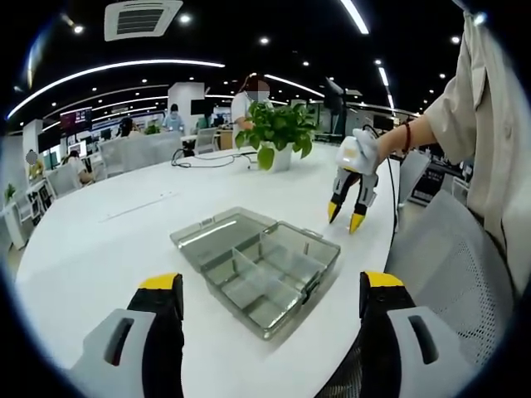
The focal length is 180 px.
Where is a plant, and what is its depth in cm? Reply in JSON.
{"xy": [278, 128], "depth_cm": 64.5}
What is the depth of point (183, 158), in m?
1.028
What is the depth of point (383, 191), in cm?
58.3
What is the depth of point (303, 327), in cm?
16.3
